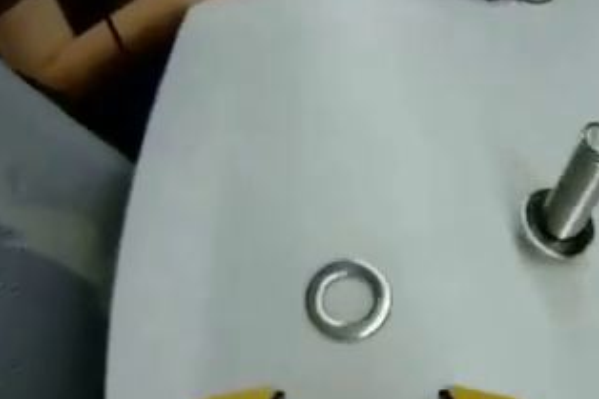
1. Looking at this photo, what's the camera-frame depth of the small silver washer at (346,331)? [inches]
roughly 6 in
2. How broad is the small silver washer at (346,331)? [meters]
roughly 0.04 m
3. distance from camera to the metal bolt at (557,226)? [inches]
roughly 6 in
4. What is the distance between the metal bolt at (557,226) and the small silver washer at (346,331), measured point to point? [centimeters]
roughly 10 cm
